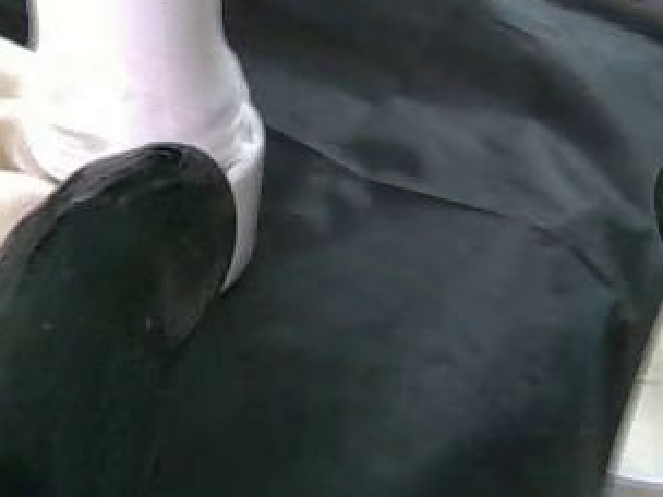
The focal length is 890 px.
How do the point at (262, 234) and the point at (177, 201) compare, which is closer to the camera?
the point at (177, 201)
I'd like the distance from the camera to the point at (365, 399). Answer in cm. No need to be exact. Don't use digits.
twenty-six centimetres
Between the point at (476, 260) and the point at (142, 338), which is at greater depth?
the point at (476, 260)
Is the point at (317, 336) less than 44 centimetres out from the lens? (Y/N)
Y
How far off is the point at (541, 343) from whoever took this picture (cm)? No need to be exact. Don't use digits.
twenty-eight centimetres
